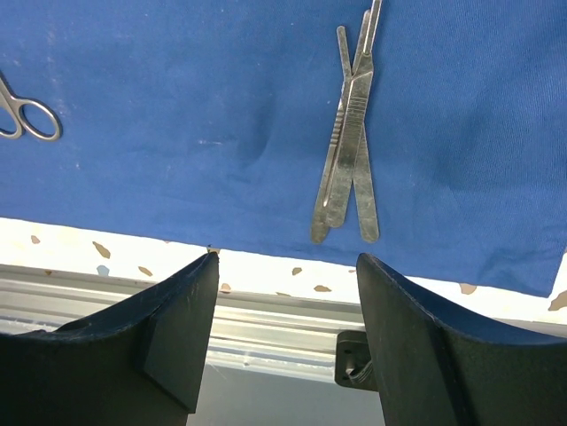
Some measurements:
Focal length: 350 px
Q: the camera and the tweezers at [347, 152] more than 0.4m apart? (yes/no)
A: no
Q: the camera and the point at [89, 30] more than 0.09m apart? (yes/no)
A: yes
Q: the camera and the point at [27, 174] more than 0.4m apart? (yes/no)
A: no
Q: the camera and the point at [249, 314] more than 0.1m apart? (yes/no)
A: yes
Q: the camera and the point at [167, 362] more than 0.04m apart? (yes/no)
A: yes
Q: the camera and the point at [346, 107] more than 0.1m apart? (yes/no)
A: yes
